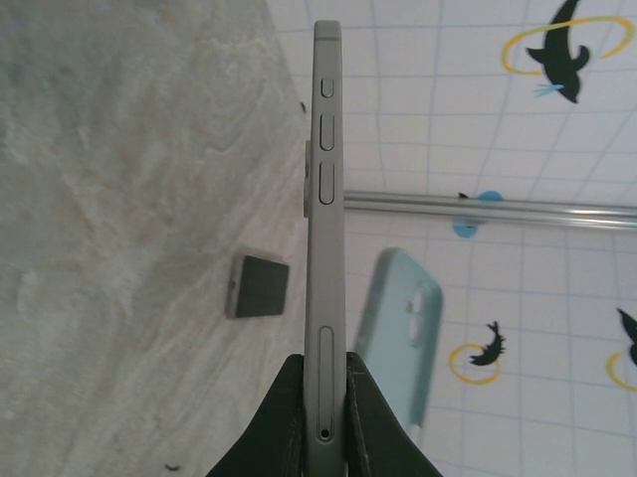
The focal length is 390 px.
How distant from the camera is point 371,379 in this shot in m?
0.077

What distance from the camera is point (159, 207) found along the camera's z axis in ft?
0.980

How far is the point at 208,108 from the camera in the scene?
13.78 inches

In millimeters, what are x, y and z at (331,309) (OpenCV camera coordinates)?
(3, 15, 83)

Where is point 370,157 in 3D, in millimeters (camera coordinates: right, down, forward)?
(96, -149, 701)

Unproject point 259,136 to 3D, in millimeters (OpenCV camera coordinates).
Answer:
(-67, -121, 453)

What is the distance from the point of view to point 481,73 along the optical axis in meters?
0.496

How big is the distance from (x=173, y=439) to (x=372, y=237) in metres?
0.543

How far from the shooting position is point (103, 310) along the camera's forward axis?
0.254 metres

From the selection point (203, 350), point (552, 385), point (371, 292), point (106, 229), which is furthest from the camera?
point (552, 385)

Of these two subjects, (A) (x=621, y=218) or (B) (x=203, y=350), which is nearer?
(B) (x=203, y=350)

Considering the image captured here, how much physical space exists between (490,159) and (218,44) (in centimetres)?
47.5

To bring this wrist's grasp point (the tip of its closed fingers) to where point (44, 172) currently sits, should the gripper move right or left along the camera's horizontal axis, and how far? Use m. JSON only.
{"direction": "left", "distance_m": 0.148}

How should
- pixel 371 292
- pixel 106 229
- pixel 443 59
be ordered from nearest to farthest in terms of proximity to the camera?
1. pixel 371 292
2. pixel 106 229
3. pixel 443 59

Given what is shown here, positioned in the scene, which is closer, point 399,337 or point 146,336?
point 399,337

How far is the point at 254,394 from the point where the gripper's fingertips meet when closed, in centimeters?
45.2

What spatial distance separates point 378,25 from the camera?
1.524 feet

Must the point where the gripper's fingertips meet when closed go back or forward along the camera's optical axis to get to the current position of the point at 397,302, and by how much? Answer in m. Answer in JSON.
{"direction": "forward", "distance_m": 0.120}

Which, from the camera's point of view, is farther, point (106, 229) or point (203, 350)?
point (203, 350)

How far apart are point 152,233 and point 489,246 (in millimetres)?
628

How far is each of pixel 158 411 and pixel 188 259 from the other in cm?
12.8

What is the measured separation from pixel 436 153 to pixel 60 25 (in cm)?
56.2

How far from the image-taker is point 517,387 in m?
0.627

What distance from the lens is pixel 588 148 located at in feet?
1.890

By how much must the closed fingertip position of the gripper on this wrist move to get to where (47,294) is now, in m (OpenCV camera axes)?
(-0.152, -0.003, 0.120)

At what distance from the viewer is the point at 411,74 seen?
1.701ft

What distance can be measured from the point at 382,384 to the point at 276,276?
1.044 feet
